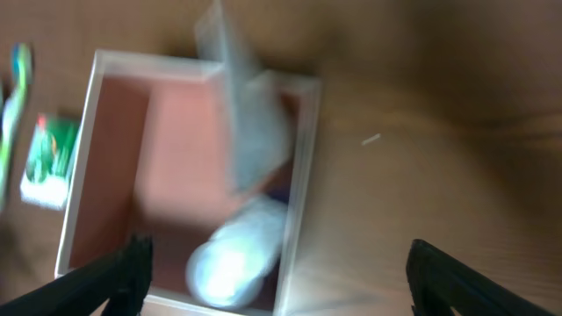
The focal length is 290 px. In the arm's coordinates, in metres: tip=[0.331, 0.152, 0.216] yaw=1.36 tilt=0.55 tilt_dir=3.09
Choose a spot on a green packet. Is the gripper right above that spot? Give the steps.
Green packet: at (51, 157)
Where the gripper would land: (298, 211)
Gap right in the image ≈ -0.280 m
Gap up in the image ≈ 0.059 m
Image right, in the arm's axes = (cos(yaw), sin(yaw)) = (cos(1.36), sin(1.36)) = (0.209, 0.978)
Image up, in the arm's axes = (-sin(yaw), cos(yaw)) = (-0.978, 0.209)
Move = gap right × image right + gap up × image up = -0.280 × (0.209, 0.978) + 0.059 × (-0.978, 0.209) = (-0.116, -0.262) m
Goal = tip + move = (0.331, 0.152) + (-0.116, -0.262) = (0.215, -0.110) m
Distance to move = √((-0.116)² + (-0.262)²) = 0.287 m
Lined up (within 0.02 m)? 0.287 ≥ 0.02, so no
